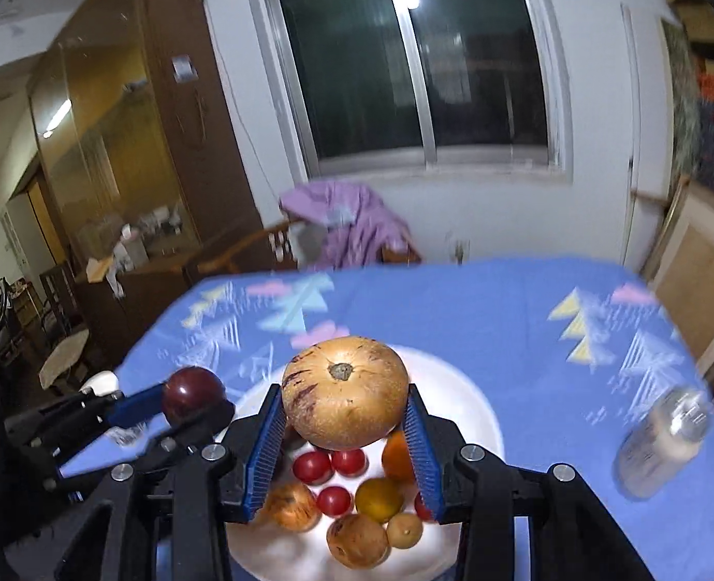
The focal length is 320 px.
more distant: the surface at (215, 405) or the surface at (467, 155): the surface at (467, 155)
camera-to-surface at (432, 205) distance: 1.26 meters
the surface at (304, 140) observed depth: 1.34 meters
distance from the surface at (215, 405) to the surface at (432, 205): 1.24 meters
